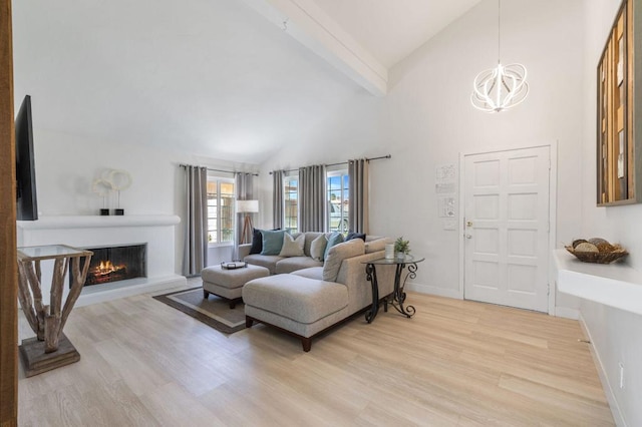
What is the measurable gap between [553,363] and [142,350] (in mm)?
3434

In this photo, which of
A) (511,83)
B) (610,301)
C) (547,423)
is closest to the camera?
(610,301)

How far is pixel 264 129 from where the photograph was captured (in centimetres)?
539

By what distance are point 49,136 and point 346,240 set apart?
4236mm

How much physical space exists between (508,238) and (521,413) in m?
2.36

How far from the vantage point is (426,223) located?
425 centimetres

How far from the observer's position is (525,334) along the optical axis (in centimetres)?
289

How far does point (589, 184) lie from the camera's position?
285cm

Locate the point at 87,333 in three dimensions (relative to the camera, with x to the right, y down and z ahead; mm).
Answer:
(-2315, 1190, 2889)

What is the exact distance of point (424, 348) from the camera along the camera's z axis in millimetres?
2609

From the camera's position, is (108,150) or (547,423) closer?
(547,423)

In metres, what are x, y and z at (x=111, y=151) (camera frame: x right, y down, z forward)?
(-3.19, -0.94, 4.43)

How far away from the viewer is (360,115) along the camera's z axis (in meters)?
4.97

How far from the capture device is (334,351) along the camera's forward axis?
2562 millimetres

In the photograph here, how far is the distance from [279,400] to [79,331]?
2394 millimetres

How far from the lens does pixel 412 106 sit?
4.38m

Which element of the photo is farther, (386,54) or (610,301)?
(386,54)

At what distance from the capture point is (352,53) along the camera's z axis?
3.78 m

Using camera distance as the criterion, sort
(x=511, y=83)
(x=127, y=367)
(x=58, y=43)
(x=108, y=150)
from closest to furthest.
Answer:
(x=127, y=367) < (x=58, y=43) < (x=511, y=83) < (x=108, y=150)

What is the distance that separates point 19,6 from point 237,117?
2.63 meters

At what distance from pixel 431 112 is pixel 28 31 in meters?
4.54

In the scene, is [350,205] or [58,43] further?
[350,205]

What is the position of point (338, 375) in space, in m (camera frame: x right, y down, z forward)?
(0.13, 1.22, 2.19)
